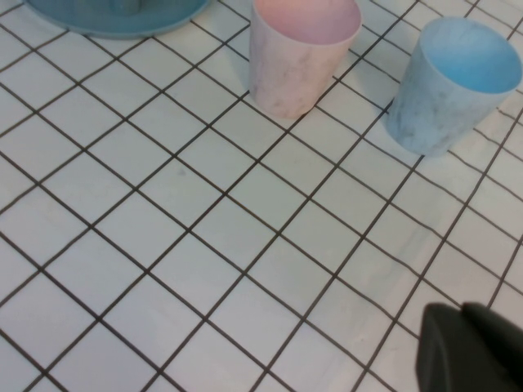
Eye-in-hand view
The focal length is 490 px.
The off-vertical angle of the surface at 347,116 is 90°.
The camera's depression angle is 57°.
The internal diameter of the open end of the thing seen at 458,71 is 0.074 meters.
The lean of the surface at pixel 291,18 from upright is 12°.
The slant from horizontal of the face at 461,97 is 86°.
